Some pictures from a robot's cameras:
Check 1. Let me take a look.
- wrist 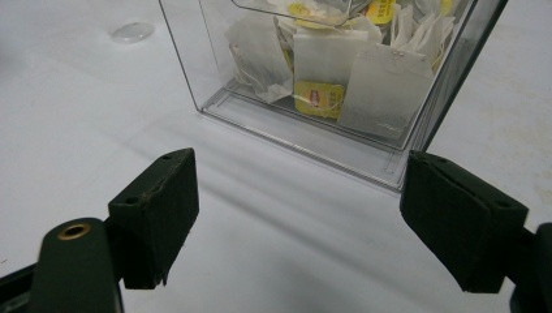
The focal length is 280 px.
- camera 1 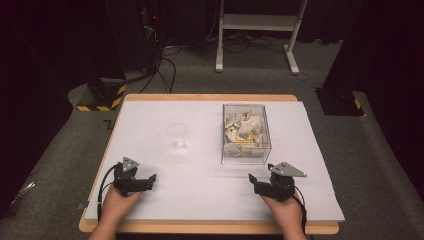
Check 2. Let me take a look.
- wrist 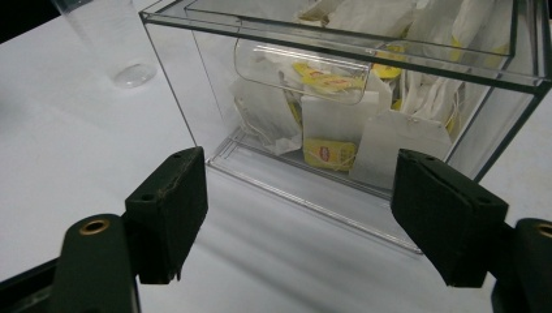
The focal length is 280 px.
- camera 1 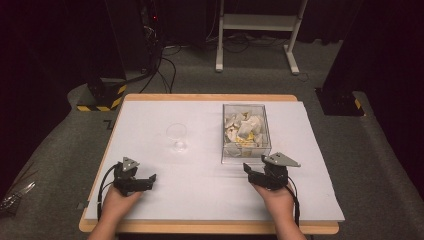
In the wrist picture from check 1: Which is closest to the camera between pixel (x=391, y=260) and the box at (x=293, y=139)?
pixel (x=391, y=260)
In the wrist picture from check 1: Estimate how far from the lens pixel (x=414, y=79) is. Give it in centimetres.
14.0 centimeters
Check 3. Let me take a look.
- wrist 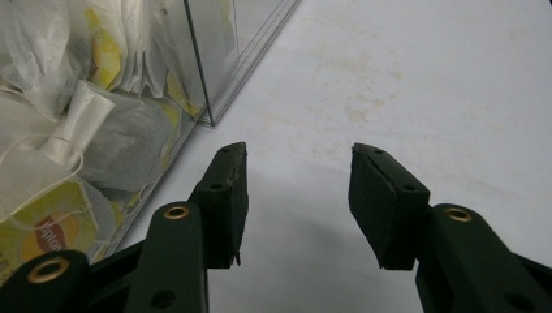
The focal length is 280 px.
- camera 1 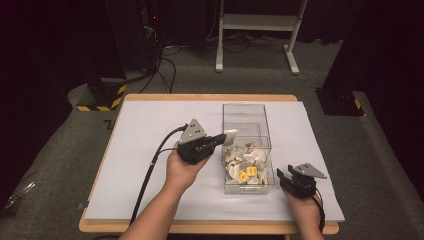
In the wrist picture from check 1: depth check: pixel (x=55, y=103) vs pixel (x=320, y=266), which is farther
pixel (x=55, y=103)
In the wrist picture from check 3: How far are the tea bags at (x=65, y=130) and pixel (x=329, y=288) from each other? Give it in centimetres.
10.5 centimeters
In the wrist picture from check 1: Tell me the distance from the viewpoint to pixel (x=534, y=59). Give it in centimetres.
23.6 centimeters
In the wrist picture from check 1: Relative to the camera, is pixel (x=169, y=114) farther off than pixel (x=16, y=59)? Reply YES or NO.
NO
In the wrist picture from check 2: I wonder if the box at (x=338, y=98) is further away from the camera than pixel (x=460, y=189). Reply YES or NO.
YES
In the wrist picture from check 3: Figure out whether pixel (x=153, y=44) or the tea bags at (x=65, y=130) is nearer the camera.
the tea bags at (x=65, y=130)
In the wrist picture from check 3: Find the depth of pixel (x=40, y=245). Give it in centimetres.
7.7 centimeters
